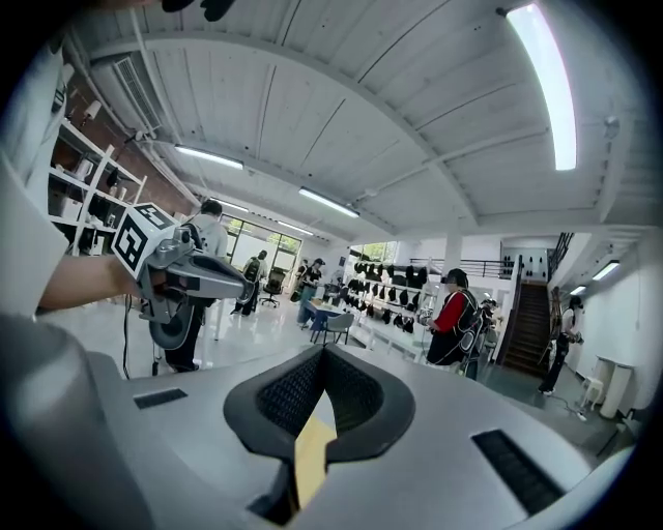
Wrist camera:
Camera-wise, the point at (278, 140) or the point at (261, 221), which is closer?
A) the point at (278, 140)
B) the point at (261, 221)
A) the point at (278, 140)
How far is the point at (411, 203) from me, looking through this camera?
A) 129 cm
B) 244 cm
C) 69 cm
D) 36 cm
B) 244 cm
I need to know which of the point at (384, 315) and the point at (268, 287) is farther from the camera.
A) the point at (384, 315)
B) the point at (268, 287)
B) the point at (268, 287)
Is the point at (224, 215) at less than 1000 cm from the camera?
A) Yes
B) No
A) Yes
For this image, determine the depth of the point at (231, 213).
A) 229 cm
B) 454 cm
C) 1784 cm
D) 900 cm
B) 454 cm
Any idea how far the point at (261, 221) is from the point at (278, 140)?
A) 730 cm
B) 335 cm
B) 335 cm
